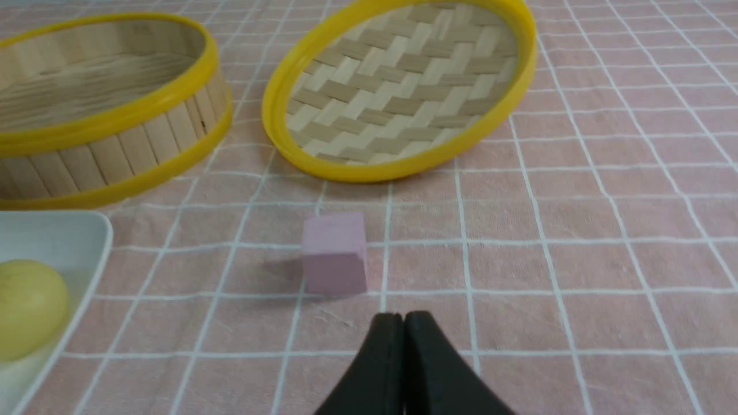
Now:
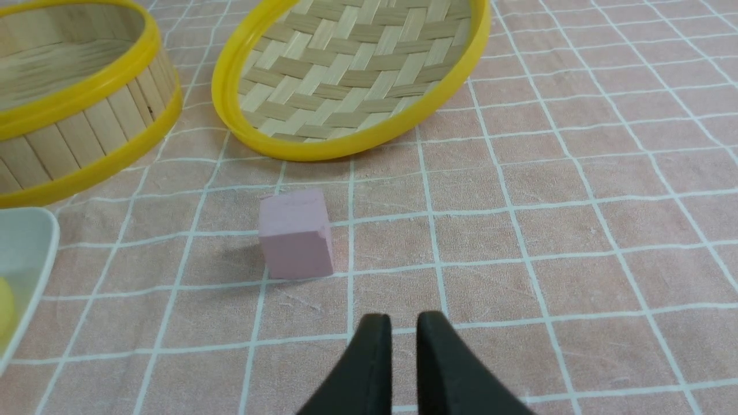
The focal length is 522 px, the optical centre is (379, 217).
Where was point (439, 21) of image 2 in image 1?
[485, 56]
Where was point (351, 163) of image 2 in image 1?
[390, 187]
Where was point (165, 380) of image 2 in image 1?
[202, 382]
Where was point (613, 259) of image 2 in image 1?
[642, 298]
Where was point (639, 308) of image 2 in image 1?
[665, 347]
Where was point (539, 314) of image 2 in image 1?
[567, 347]
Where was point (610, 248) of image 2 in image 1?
[640, 287]
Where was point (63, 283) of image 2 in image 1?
[111, 283]
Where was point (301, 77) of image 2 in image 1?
[347, 101]
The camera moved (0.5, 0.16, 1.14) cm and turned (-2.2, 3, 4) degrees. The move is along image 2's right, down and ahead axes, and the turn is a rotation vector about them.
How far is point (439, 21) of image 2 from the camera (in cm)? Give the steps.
In image 1: (485, 56)
Lens distortion: small
Corrected for the turn = (485, 56) rotated by (2.2, -3, -4) degrees = (446, 29)
Disparity in y = 29 - 21 = 8 px, too small to triangulate
Depth ~ 39.5 cm
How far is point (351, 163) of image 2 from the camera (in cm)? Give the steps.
In image 1: (390, 187)
Lens distortion: small
Corrected for the turn = (390, 187) rotated by (2.2, -3, -4) degrees = (360, 167)
Disparity in x = 360 - 351 = 9 px, too small to triangulate
Depth ~ 35.8 cm
